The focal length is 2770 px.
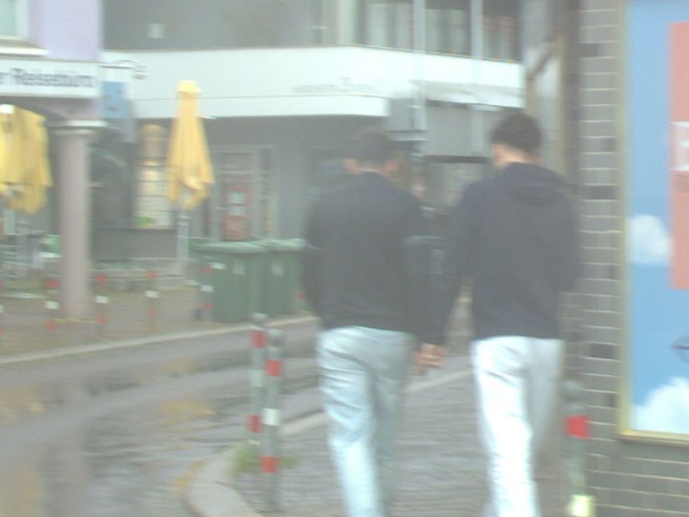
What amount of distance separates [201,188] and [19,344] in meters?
19.1

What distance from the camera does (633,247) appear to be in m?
11.3

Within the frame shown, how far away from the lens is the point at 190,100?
57651 millimetres

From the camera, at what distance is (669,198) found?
36.6ft

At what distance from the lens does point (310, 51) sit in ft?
185

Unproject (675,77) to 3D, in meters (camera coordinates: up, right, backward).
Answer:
(0.72, 1.33, -11.10)

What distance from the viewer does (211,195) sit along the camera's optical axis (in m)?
48.7

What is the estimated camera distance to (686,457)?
1110cm

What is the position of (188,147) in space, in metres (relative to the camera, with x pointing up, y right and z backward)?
(2.35, -3.32, -59.32)

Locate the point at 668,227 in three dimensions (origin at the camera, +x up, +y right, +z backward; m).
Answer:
(0.12, 1.31, -11.16)

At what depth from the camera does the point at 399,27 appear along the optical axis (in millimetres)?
61521

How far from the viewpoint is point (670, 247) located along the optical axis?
1117cm

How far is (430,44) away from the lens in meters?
58.1
